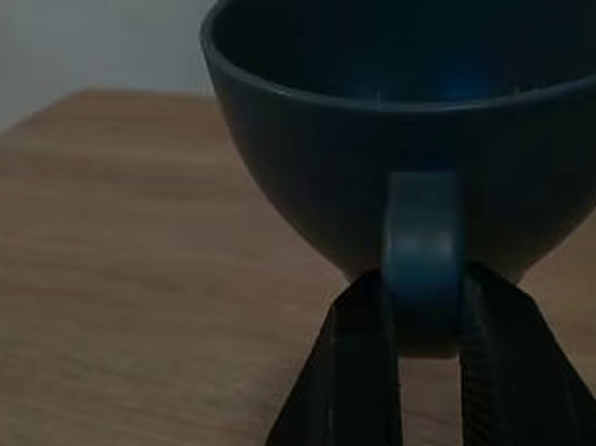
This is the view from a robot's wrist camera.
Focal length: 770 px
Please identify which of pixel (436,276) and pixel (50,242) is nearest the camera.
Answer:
Pixel (436,276)
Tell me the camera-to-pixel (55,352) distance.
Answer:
33.5 cm
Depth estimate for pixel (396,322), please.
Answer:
10.4 cm
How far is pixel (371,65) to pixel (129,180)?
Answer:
31.8 cm
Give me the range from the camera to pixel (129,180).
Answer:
48.1 cm
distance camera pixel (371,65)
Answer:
18.8 cm
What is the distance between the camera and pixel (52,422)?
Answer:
29.7 cm
